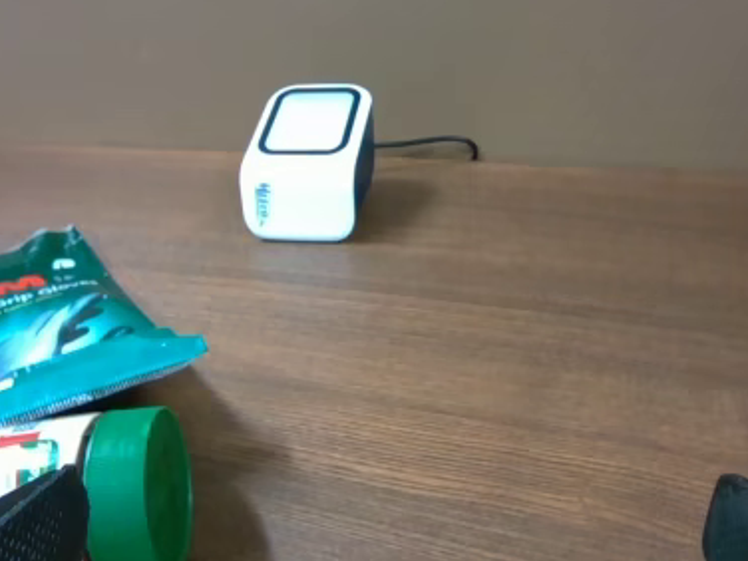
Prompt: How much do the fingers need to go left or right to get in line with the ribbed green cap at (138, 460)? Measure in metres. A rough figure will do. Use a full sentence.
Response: The sideways correction needed to align the end effector with the ribbed green cap at (138, 460) is 0.10 m to the left.

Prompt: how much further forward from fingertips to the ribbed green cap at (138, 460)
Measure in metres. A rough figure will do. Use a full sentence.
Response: Looking down the gripper's axis, the fingertips are behind the ribbed green cap at (138, 460) by 0.11 m.

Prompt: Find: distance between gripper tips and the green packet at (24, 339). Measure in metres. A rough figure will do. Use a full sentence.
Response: The green packet at (24, 339) is located 0.34 m from the end effector's fingertips.

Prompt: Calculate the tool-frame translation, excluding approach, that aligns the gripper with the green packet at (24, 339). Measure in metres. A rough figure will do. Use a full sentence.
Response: Aligning the claw with the green packet at (24, 339) in the gripper's own frame takes 0.21 m to the left and 0.12 m down.

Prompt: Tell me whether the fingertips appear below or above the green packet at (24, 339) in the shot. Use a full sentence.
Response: In the shot, the fingertips are below the green packet at (24, 339).

